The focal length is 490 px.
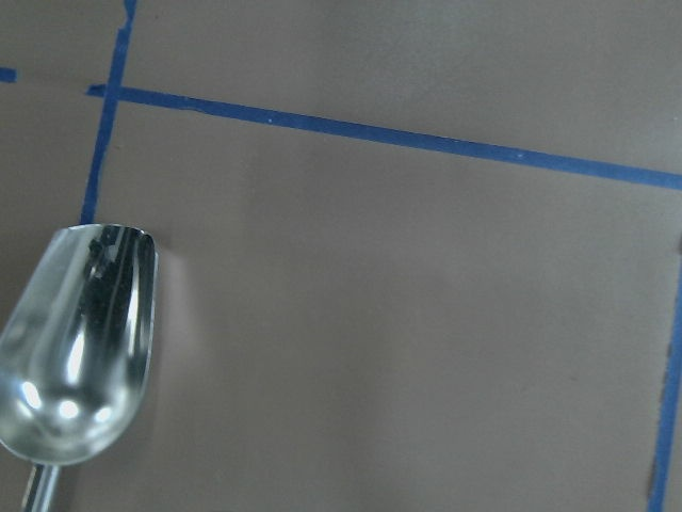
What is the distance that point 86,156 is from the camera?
0.345 meters

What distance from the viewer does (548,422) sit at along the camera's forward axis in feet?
1.055

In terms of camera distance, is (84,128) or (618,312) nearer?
(618,312)

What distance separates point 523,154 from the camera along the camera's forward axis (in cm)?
33.0

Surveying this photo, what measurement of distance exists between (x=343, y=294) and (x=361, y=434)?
9.3cm

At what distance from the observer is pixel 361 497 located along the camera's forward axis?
32.5cm

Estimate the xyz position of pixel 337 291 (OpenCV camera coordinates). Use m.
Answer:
(-0.003, 0.025, 0.332)

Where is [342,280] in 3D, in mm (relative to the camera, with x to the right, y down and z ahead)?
(0, 17, 332)

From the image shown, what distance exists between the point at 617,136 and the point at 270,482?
12.87 inches

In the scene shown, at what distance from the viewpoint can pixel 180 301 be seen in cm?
33.7

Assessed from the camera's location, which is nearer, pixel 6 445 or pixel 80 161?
pixel 6 445

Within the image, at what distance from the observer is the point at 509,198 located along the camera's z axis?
329mm

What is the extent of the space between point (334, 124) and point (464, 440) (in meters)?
0.228

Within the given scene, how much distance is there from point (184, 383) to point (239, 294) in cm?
7.0

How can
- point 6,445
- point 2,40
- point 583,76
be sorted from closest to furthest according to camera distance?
point 6,445 → point 583,76 → point 2,40

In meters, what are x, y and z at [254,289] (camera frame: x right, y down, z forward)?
(-0.060, 0.024, 0.335)

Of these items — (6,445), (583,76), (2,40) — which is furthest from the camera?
(2,40)

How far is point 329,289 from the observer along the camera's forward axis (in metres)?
0.333

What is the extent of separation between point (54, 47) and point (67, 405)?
0.248 m

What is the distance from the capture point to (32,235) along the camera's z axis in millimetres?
345

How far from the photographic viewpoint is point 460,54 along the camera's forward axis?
335mm

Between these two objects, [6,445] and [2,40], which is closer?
[6,445]

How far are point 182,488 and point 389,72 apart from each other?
315 millimetres
